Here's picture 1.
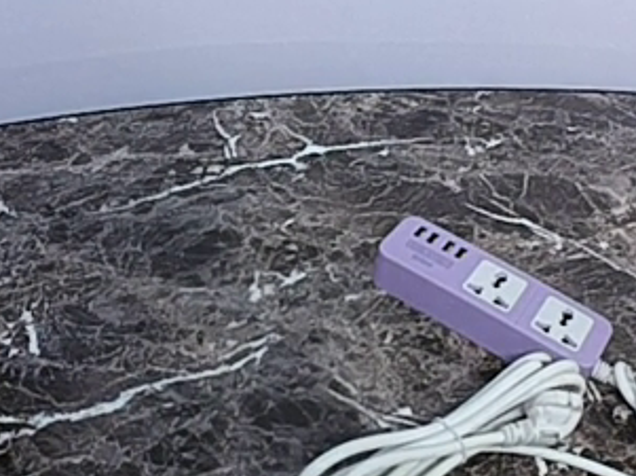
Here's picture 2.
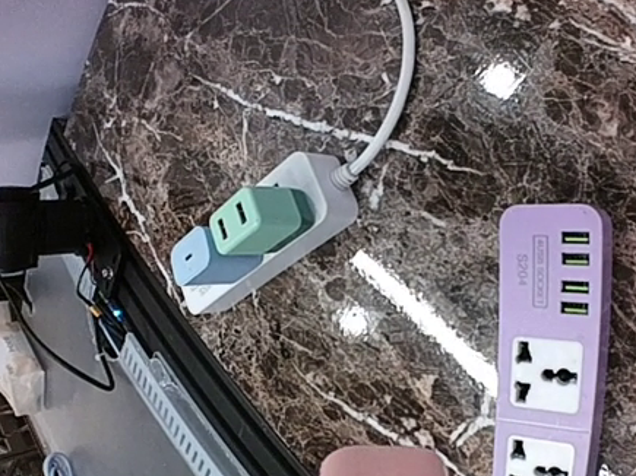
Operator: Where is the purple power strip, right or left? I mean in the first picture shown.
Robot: right
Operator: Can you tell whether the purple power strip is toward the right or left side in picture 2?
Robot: right
